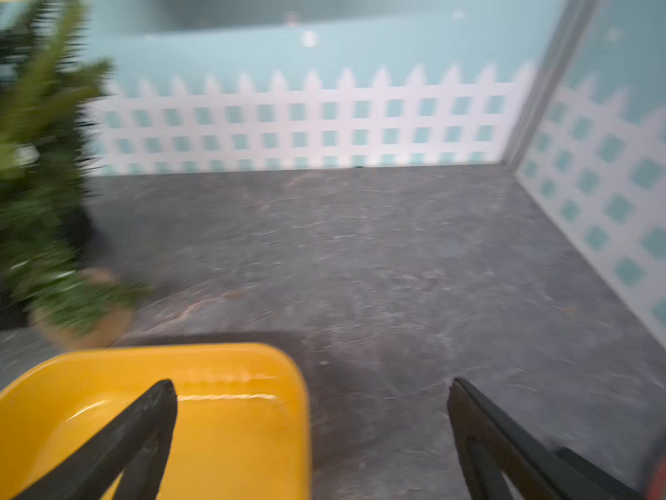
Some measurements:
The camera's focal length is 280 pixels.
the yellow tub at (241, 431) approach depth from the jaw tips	4 inches
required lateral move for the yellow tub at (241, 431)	left
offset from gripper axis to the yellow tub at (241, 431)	left by 3 inches, down by 6 inches
